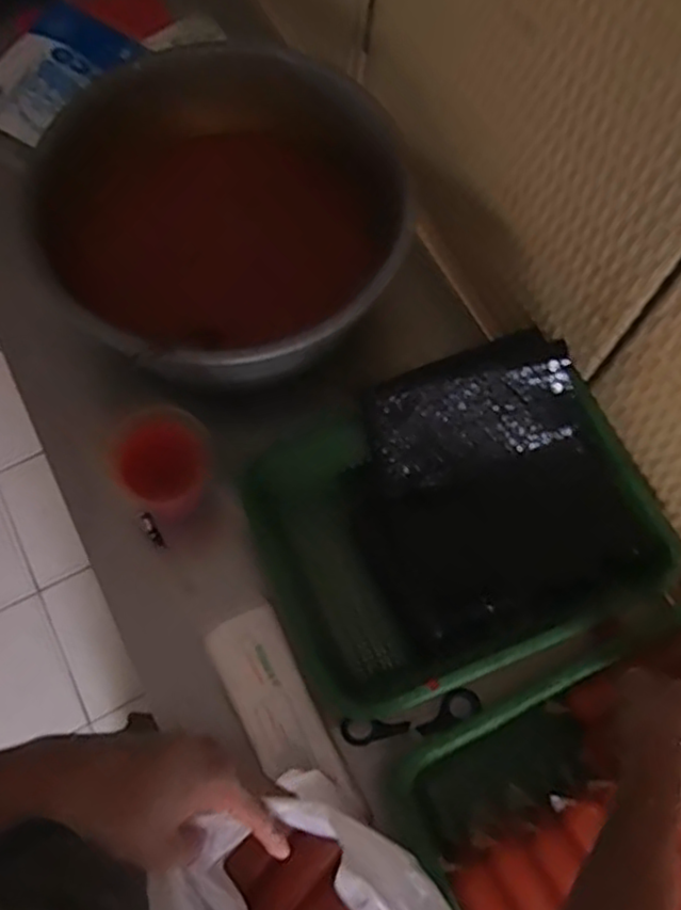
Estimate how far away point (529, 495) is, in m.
0.593
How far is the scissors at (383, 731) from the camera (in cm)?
68.5
